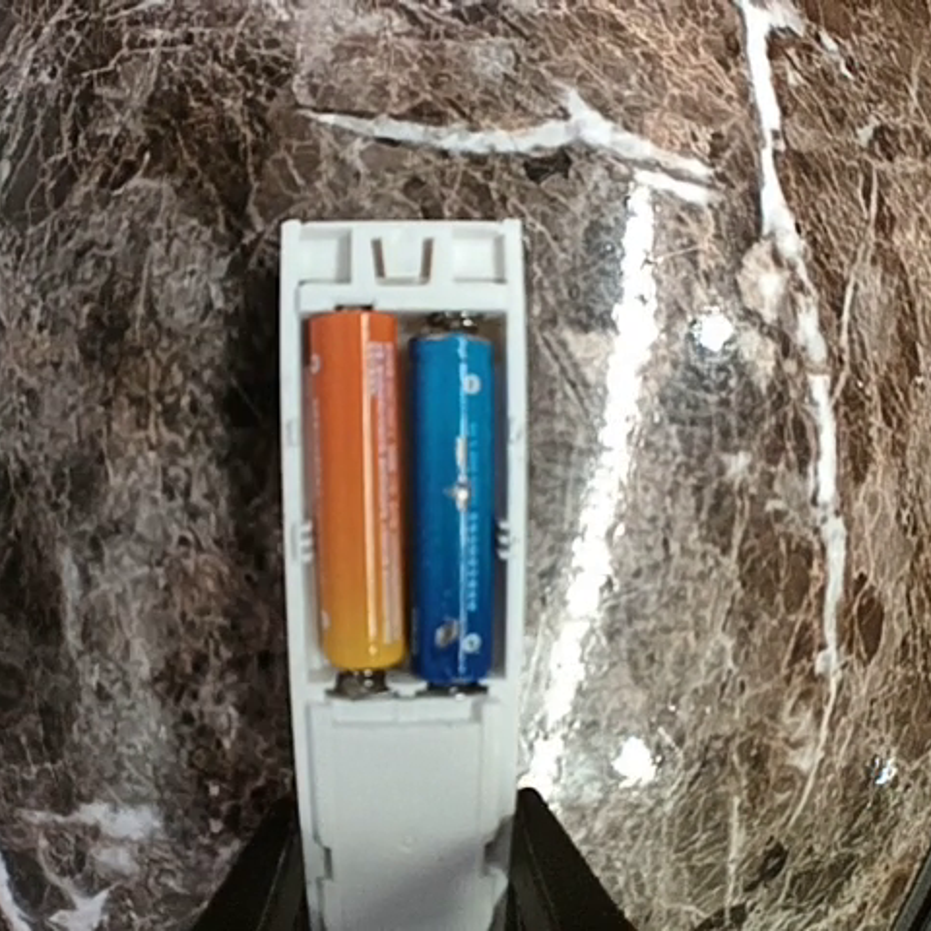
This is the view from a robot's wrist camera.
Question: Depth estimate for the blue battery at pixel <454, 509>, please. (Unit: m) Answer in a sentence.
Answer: In camera coordinates, the blue battery at pixel <454, 509> has a depth of 0.076 m.

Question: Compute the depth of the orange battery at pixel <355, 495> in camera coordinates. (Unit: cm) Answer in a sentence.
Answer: From the lens, the orange battery at pixel <355, 495> is about 7.4 cm away.

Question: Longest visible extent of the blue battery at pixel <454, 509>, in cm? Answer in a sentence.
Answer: Based on the photo, the length of the blue battery at pixel <454, 509> is estimated at 4.2 cm.

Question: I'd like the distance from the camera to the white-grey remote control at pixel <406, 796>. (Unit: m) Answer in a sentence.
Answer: The range from the camera to the white-grey remote control at pixel <406, 796> is 0.078 m.

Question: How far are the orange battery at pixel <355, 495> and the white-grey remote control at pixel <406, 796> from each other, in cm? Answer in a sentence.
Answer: The distance from the orange battery at pixel <355, 495> to the white-grey remote control at pixel <406, 796> is 3.9 cm.

